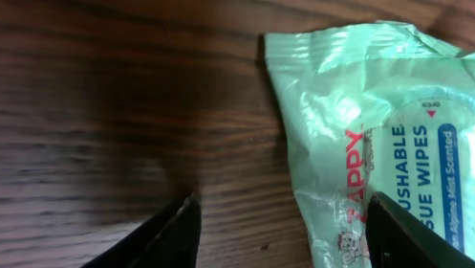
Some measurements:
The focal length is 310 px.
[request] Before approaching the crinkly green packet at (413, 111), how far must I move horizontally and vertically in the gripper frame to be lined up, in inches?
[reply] Right by 1.7 inches; up by 0.9 inches
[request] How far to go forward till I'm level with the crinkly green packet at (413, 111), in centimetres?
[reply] 1.8 centimetres
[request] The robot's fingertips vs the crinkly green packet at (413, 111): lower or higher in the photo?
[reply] Lower
